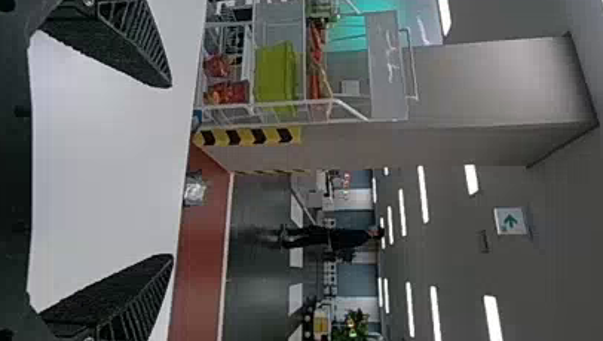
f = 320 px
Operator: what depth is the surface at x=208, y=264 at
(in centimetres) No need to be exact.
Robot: It's roughly 290cm from the lens.
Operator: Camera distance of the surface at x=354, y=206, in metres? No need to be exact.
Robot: Around 11.64m.
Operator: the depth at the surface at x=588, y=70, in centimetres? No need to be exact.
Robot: Depth: 210cm.
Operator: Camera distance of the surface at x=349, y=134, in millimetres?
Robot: That's 2301mm.
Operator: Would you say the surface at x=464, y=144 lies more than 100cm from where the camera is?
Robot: Yes
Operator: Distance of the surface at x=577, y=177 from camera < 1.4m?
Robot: No
